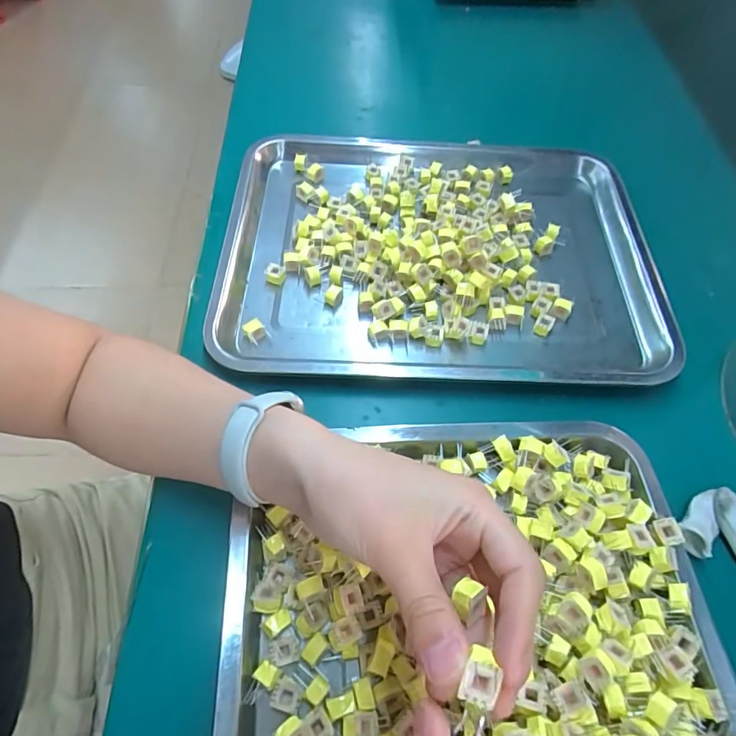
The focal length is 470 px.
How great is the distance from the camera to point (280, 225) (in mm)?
461

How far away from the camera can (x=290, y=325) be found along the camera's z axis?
1.335ft

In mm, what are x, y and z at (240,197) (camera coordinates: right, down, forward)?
(-117, -157, 430)

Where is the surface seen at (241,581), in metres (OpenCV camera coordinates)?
(-0.079, 0.133, 0.292)

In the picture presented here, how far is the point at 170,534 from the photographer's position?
312mm

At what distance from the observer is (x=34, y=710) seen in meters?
0.34

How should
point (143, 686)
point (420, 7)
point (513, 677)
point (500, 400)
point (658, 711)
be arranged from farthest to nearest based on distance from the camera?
point (420, 7)
point (500, 400)
point (143, 686)
point (658, 711)
point (513, 677)

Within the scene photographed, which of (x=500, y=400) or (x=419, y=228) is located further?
(x=419, y=228)

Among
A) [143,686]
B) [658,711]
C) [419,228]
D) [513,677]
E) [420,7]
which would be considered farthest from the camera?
[420,7]

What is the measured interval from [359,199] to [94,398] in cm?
30.0

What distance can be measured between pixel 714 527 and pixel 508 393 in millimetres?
166

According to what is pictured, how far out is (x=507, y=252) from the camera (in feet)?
1.39

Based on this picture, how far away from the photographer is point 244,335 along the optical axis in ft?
1.31

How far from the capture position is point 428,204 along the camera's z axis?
45.7 centimetres

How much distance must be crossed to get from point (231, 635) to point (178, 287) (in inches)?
48.55

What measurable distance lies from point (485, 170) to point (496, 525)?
0.40m

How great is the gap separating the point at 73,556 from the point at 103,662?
7.35 inches

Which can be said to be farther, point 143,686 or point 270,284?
point 270,284

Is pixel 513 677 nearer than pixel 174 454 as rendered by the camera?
Yes

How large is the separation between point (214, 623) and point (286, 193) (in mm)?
393

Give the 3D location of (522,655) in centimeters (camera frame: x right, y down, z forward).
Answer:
(5.7, 10.6, 17.3)

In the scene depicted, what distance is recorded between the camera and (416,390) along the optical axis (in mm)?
383

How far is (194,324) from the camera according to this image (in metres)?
0.41
